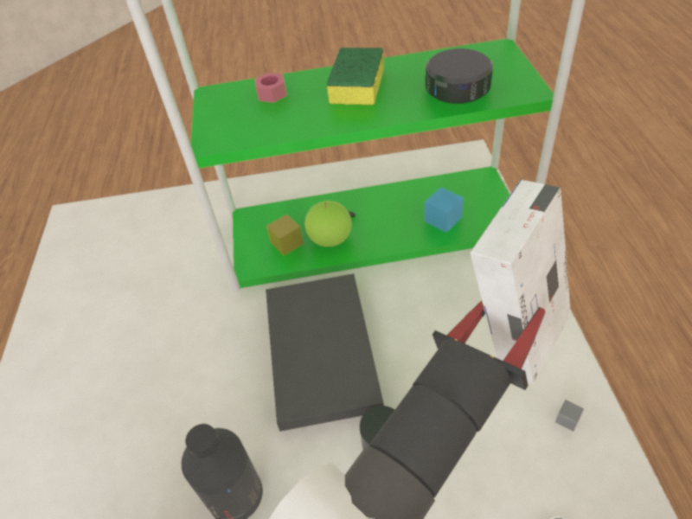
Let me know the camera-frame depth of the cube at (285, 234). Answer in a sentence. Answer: I'd estimate 0.874 m.
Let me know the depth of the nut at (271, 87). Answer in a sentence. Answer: I'd estimate 0.754 m.
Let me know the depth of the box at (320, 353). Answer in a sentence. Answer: I'd estimate 0.760 m.
